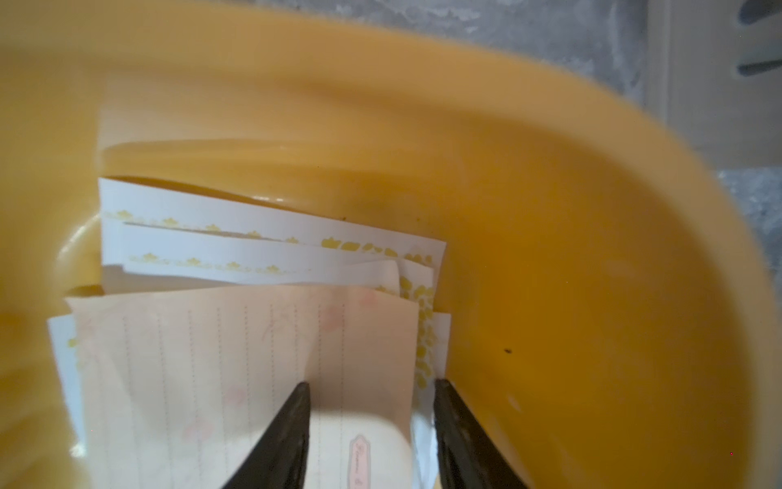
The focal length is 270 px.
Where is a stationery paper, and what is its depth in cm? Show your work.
Location: (177, 384)
Edges: (82, 385), (411, 387)
Apparent size = sqrt((411 - 82)^2 + (387 - 385)^2) = 329 px
Physical size ≈ 9.9 cm
Depth = focal length * physical size / apparent size = 270 * 9.9 / 329 = 8.1 cm
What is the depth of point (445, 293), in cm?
8.8
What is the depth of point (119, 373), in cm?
8.1
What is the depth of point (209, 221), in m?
0.078
